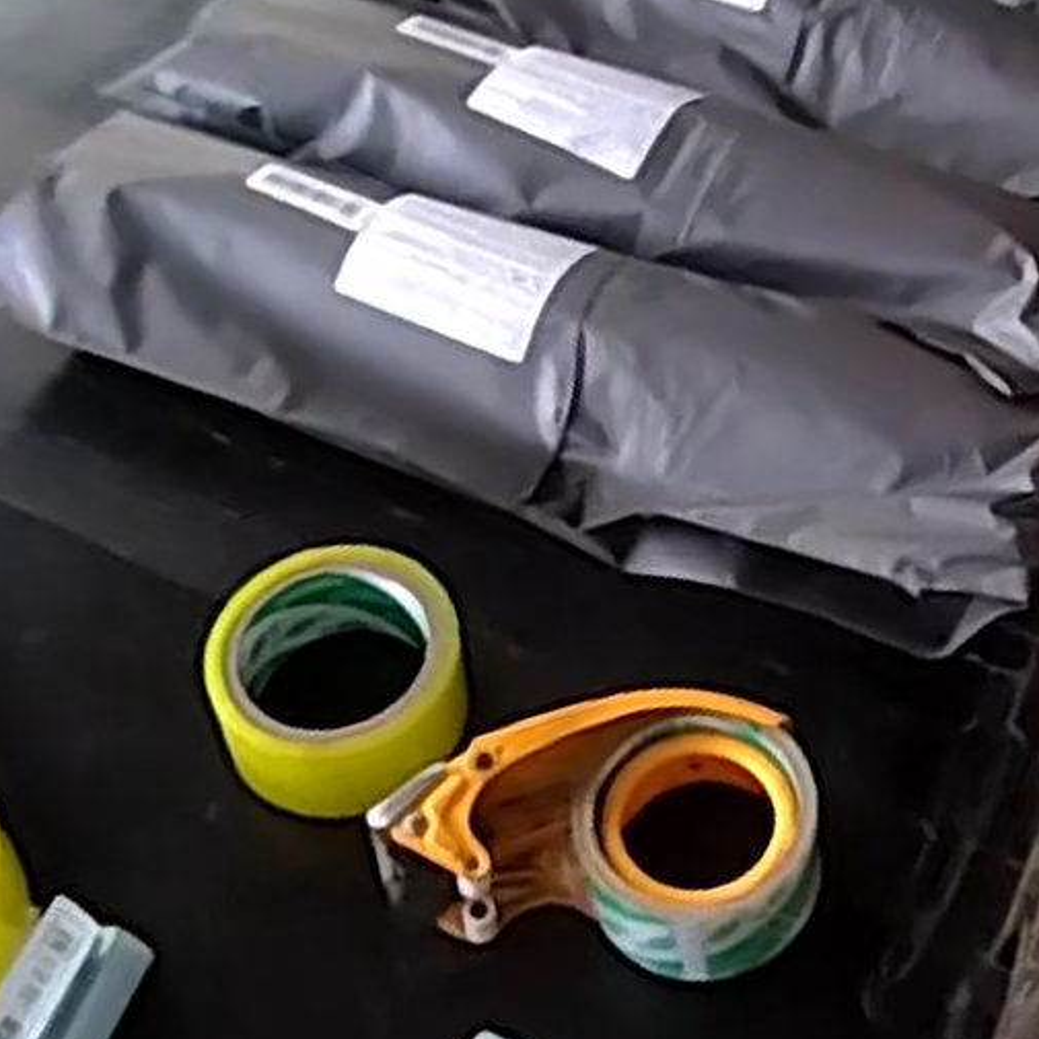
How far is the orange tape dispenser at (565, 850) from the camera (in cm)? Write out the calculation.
Endpoints: (370, 836), (818, 836)
Physical size ≈ 16.8 cm
Apparent size = 818 - 370 = 448 px
Focal length ≈ 1620 px
Distance from the camera = focal length × physical size / apparent size = 1620 × 16.8 / 448 = 60.8 cm
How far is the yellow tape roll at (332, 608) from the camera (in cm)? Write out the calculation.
Endpoints: (334, 544), (334, 820)
Physical size ≈ 11.1 cm
Apparent size = 820 - 544 = 276 px
Distance from the camera = focal length × physical size / apparent size = 1620 × 11.1 / 276 = 65.2 cm
